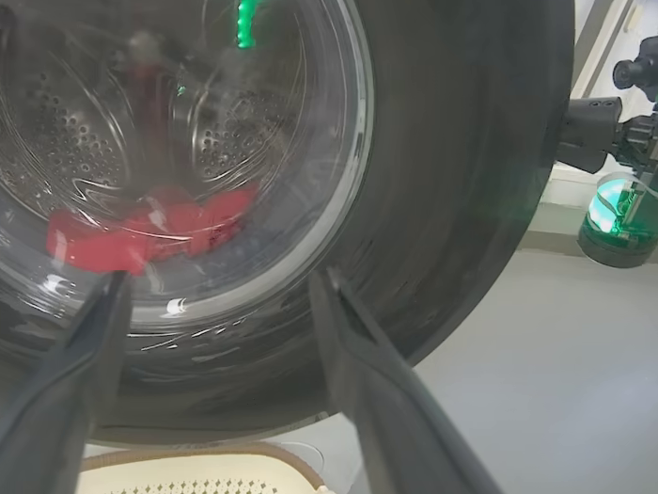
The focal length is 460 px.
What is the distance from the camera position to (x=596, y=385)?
3.192ft

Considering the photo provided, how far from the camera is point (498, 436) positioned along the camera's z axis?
796mm

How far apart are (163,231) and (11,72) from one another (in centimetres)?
17.0

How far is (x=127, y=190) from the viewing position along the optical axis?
1.167ft

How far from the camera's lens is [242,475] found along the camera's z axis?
0.48 metres

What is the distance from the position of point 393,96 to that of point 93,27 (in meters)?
0.21

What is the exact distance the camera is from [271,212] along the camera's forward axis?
0.37m

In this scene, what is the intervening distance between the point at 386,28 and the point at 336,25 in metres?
0.04

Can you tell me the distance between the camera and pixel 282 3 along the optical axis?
29.0 cm

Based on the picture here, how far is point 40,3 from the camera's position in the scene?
253 millimetres

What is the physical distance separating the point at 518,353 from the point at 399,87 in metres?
0.82

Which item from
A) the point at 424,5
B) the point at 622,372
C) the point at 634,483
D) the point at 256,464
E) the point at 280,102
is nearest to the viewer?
the point at 424,5

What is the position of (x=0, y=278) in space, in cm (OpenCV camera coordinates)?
(-24.5, 2.6, 30.4)

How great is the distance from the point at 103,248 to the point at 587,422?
845mm

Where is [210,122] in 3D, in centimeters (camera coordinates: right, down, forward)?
(-9.1, -9.7, 34.3)

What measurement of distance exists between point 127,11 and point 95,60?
1.73 inches

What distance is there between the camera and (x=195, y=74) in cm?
31.6

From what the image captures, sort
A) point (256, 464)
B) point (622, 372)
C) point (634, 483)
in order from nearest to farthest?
point (256, 464) → point (634, 483) → point (622, 372)

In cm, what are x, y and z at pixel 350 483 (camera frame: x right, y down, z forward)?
(2.1, 27.4, 57.5)

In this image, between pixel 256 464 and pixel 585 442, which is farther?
pixel 585 442

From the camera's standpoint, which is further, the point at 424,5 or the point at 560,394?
the point at 560,394

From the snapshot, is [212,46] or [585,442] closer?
[212,46]

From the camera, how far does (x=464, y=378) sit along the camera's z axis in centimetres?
88.7
